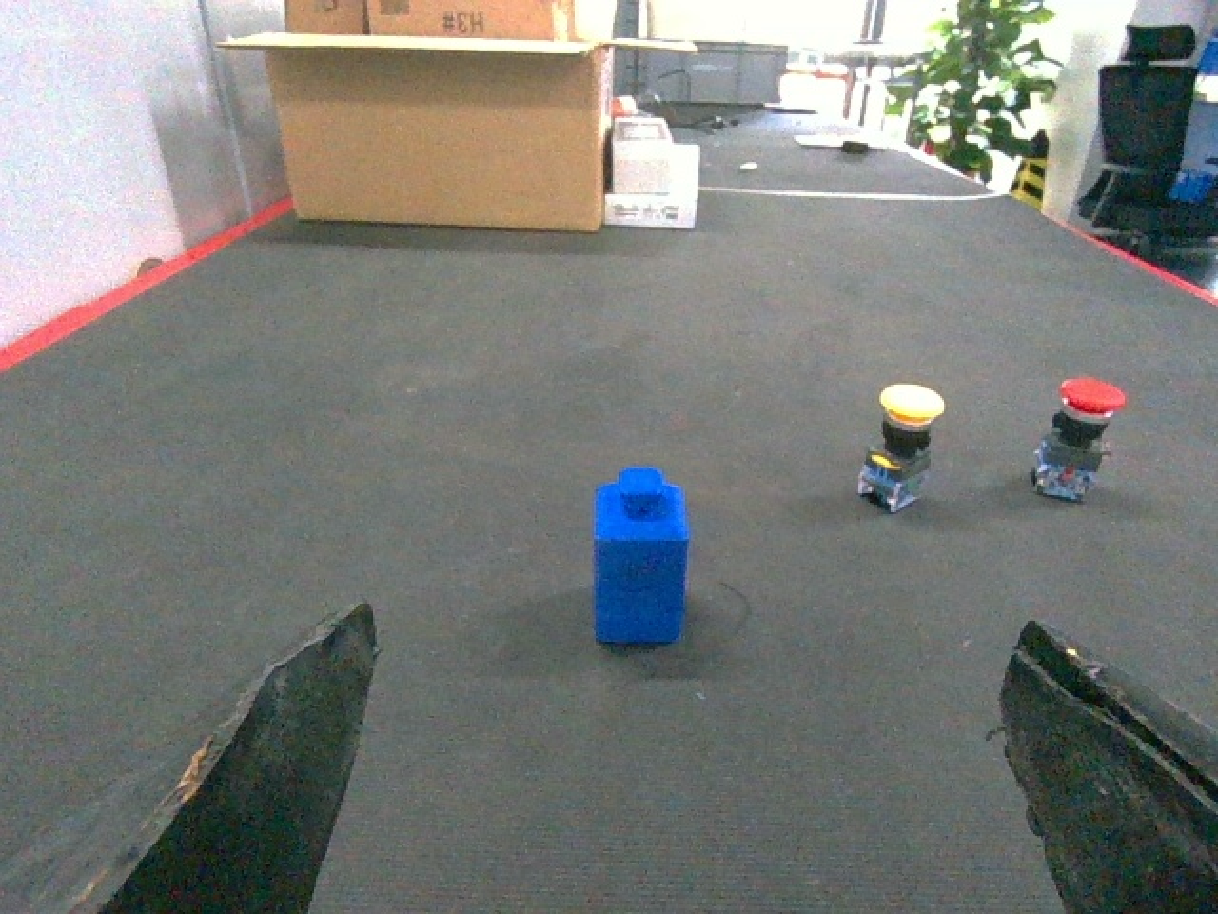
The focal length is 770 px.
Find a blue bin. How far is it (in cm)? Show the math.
Position in the image: (640, 556)
Endpoints: (641, 467), (641, 642)
Apparent size = 642 - 467 = 175 px
Actual size ≈ 9.3 cm
Depth = focal length · actual size / apparent size = 770 · 9.3 / 175 = 40.9 cm
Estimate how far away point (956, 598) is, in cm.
44.7
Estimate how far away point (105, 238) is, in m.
0.88
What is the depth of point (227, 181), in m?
1.12
